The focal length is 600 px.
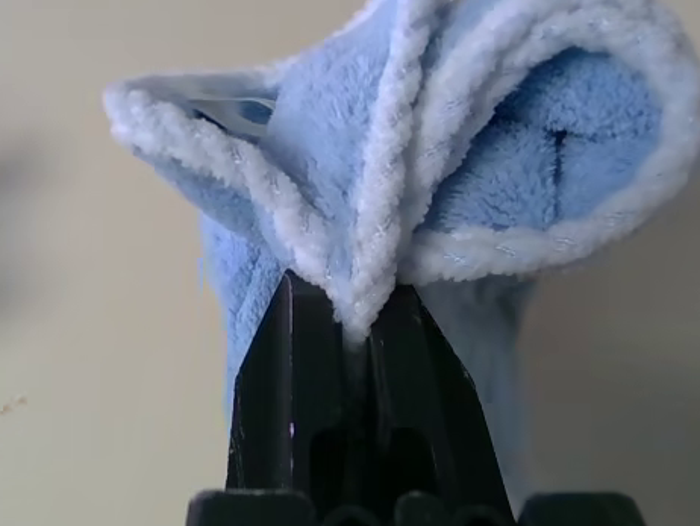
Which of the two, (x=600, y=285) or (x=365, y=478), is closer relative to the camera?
(x=365, y=478)

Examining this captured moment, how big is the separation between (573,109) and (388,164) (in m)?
0.035

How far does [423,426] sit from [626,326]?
152mm

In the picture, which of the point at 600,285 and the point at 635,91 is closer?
the point at 635,91

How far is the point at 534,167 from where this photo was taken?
0.368 ft

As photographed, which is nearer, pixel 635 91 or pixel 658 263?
pixel 635 91

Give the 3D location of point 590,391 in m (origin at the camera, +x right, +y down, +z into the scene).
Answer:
(0.079, 0.043, 0.209)

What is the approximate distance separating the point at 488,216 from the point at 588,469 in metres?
0.128

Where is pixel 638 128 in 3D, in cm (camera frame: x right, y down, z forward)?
(5.0, -2.3, 10.6)

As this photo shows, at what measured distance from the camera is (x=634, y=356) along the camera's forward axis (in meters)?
0.207

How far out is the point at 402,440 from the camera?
84 millimetres

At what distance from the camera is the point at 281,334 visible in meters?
0.100

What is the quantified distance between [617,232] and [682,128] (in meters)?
0.020

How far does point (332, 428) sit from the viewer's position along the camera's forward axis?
8.1 centimetres

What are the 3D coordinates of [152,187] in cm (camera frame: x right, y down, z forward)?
(-10.8, -4.1, 31.7)

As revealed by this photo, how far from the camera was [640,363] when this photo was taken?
20.6 centimetres

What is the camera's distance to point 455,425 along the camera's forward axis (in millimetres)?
84

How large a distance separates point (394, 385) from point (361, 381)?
12mm

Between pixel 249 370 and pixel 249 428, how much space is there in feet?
0.036

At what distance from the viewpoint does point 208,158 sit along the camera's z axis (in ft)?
0.360

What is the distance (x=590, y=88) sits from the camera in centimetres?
10.6
